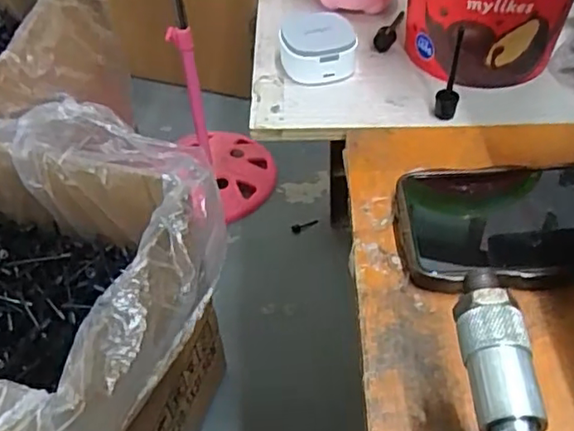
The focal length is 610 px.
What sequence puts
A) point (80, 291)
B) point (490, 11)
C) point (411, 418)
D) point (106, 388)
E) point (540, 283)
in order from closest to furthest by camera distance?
1. point (411, 418)
2. point (540, 283)
3. point (490, 11)
4. point (106, 388)
5. point (80, 291)

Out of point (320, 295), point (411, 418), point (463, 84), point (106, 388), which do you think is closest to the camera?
point (411, 418)

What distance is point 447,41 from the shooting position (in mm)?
416

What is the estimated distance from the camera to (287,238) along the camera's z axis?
50.54 inches

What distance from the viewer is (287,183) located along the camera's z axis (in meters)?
1.385

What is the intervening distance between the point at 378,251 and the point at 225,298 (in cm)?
91.2

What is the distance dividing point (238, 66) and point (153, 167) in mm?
720

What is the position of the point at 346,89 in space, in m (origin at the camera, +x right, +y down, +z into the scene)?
(0.043, -0.090, 0.438)

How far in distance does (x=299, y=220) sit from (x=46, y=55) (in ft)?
1.904

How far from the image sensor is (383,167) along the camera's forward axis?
14.76 inches

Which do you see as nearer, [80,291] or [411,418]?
[411,418]

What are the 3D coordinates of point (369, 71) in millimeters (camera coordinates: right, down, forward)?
(61, -106, 452)

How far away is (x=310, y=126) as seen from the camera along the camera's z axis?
0.408 m

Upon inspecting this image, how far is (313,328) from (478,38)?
0.853 meters

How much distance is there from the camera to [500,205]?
0.517 metres

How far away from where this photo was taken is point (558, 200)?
1.653 ft

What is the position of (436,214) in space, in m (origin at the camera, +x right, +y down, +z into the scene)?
(0.127, -0.001, 0.512)

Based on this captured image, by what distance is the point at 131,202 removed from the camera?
2.657ft

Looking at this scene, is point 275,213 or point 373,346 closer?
point 373,346

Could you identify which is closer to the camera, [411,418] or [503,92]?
[411,418]

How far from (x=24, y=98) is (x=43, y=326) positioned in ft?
1.338

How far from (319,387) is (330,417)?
60mm

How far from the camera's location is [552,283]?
30.6 cm
